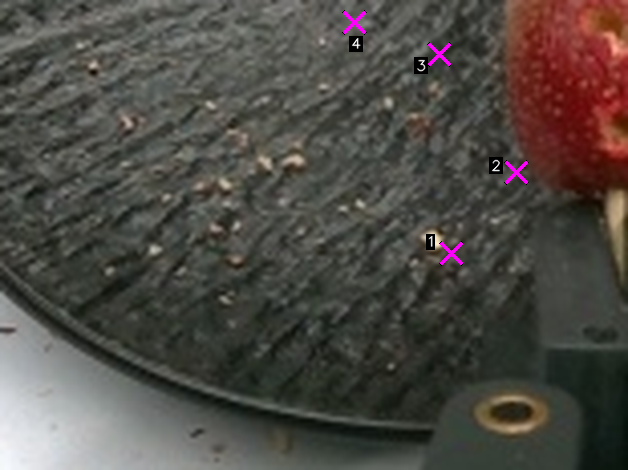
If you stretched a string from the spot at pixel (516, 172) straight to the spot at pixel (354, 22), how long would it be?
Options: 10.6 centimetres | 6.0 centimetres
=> 6.0 centimetres
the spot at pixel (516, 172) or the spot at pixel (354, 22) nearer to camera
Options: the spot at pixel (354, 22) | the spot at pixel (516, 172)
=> the spot at pixel (516, 172)
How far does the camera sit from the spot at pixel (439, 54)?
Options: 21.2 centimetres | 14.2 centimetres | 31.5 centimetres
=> 21.2 centimetres
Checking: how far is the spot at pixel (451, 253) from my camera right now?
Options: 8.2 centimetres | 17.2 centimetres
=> 17.2 centimetres
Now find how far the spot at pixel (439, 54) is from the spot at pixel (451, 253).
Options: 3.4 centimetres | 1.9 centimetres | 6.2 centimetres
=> 6.2 centimetres
